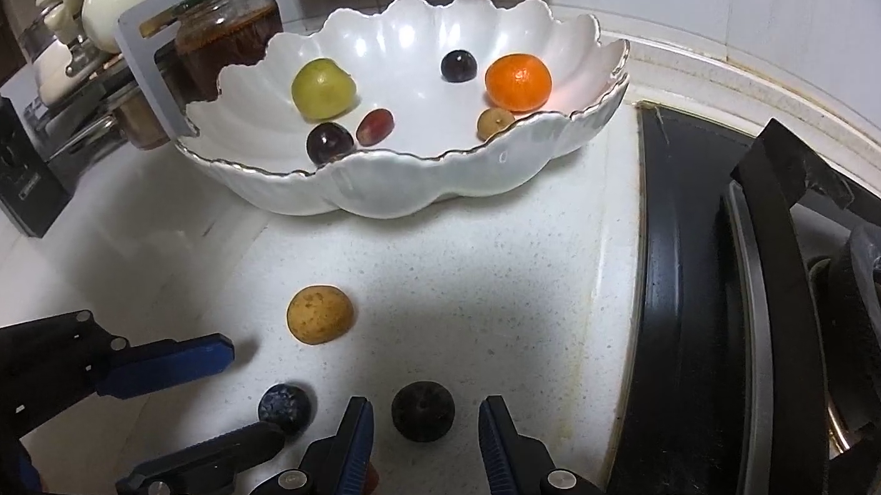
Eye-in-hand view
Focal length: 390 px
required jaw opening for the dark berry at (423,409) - 2 cm
